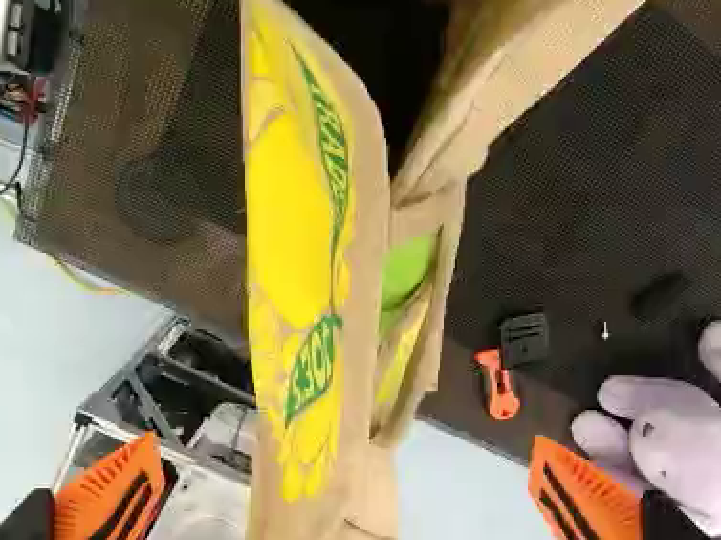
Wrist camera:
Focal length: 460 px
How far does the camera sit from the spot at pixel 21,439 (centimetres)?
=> 122.3 centimetres.
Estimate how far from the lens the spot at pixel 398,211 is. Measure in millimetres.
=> 239 millimetres.
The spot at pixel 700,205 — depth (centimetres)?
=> 54.6 centimetres.
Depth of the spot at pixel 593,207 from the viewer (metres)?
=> 0.540 metres.
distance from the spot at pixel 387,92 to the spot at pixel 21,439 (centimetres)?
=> 143.5 centimetres.
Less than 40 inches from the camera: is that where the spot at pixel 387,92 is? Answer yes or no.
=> Yes.
